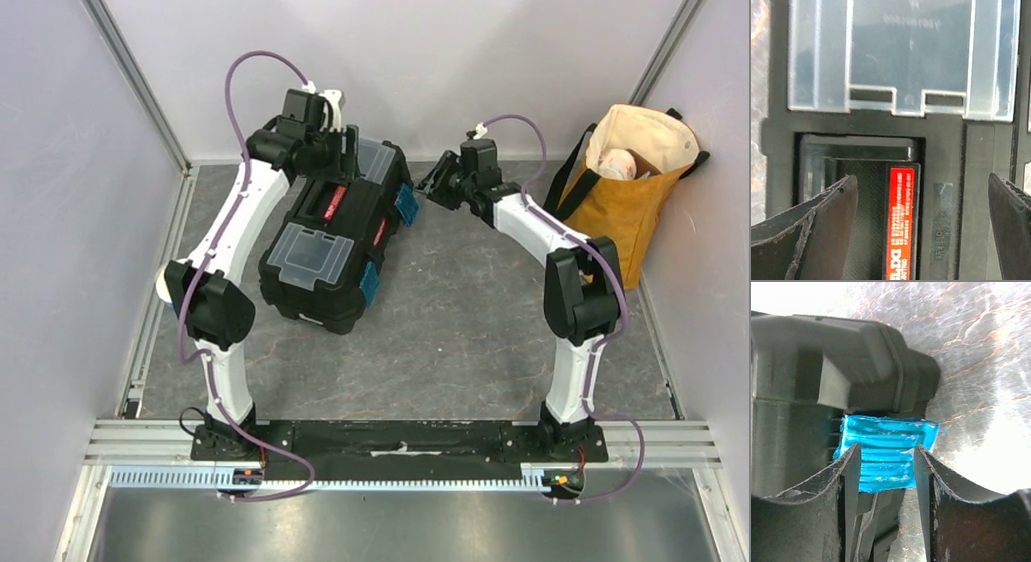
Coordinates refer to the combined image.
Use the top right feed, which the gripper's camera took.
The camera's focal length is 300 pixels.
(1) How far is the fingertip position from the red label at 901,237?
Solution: 0.055 m
